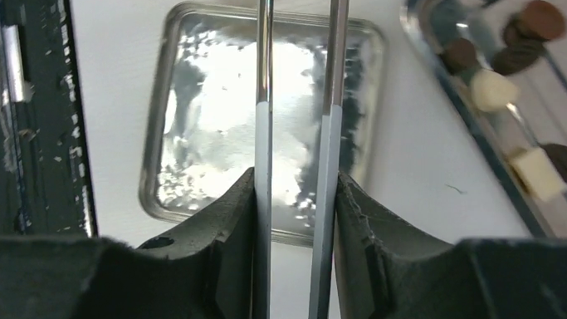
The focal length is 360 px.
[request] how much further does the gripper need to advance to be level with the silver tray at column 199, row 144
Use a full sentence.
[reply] The axial distance from the jaws to the silver tray at column 199, row 144 is 10.3 cm.
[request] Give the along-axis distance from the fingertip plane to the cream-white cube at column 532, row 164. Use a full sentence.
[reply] Moving straight along its axis, the tool tip reaches the level of the cream-white cube at column 532, row 164 after 6.8 cm.
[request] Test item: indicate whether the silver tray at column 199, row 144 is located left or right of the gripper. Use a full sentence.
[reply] With the gripper as reference, the silver tray at column 199, row 144 sits to the left.
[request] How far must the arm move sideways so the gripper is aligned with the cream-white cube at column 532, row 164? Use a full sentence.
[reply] Laterally, the cream-white cube at column 532, row 164 lies away from the gripper tips by 17.5 cm right.
